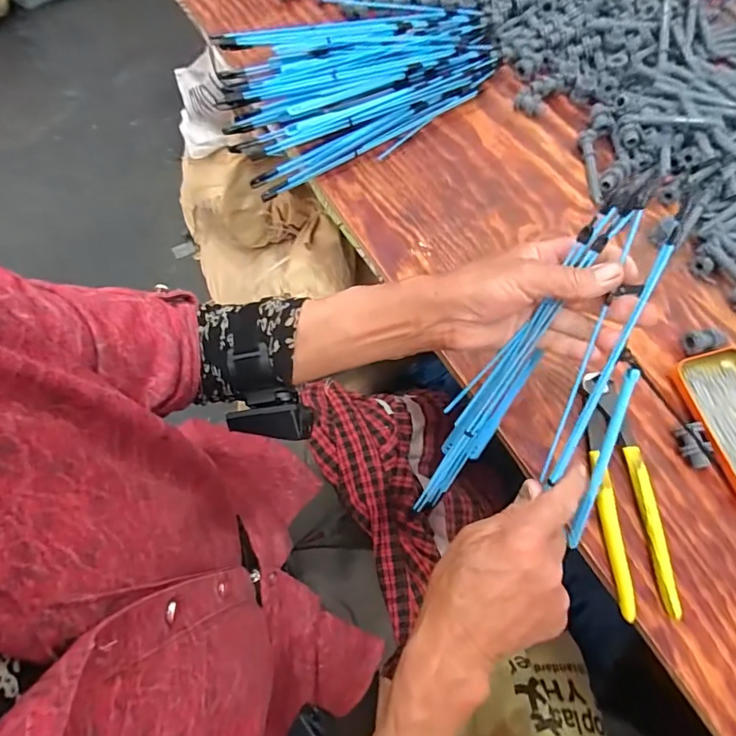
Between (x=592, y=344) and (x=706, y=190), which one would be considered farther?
(x=706, y=190)

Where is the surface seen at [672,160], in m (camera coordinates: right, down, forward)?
(0.352, -0.239, 0.552)

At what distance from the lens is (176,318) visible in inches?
13.97

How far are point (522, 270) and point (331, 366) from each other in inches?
6.28

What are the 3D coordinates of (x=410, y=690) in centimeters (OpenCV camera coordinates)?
(2.7, 20.0, 29.6)

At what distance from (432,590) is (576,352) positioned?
0.195 metres

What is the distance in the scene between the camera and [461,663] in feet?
0.967

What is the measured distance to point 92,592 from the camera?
0.201 meters

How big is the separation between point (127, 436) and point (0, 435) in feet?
0.280

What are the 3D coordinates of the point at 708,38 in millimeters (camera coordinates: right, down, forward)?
(475, -459, 666)

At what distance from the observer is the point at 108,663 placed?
19.4 centimetres

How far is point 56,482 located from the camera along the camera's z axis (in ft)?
0.712

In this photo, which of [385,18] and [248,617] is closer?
[248,617]

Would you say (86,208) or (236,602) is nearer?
(236,602)

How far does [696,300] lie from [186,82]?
3.266ft

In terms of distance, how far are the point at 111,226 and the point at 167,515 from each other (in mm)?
1542

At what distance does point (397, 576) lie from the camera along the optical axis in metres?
0.565

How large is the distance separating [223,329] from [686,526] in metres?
0.425

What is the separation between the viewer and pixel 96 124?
170.0 cm

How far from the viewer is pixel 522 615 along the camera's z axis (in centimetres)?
30.1

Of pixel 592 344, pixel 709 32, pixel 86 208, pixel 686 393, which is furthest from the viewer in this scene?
pixel 86 208

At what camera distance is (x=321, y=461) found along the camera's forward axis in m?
0.620

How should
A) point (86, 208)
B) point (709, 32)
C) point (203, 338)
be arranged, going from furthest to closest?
1. point (86, 208)
2. point (709, 32)
3. point (203, 338)
